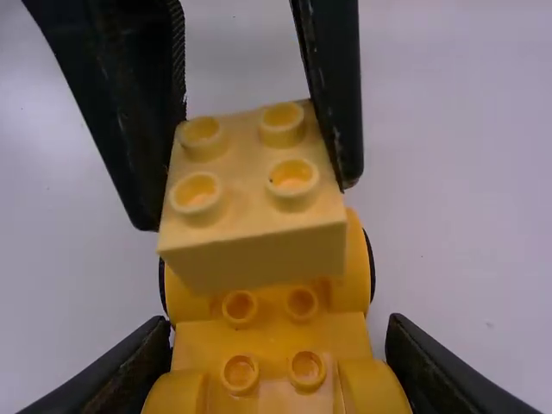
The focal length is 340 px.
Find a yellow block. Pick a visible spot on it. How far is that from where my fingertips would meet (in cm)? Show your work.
Where the fingertips would meet: pixel (279, 335), depth ≈ 9.5 cm
Yellow block: pixel (254, 217), depth ≈ 5.7 cm
Ahead = object depth - fingertip depth = 5.7 - 9.5 = -3.8 cm
Right of the fingertips ≈ -0.5 cm
Down from the fingertips ≈ -3.4 cm
Straight-line distance = sqrt(ahead^2 + right^2 + down^2) = sqrt((-3.8)^2 + (-0.5)^2 + (-3.4)^2) = 5.1 cm
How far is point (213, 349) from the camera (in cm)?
8.4
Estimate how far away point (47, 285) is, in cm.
12.0
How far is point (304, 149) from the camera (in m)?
0.065
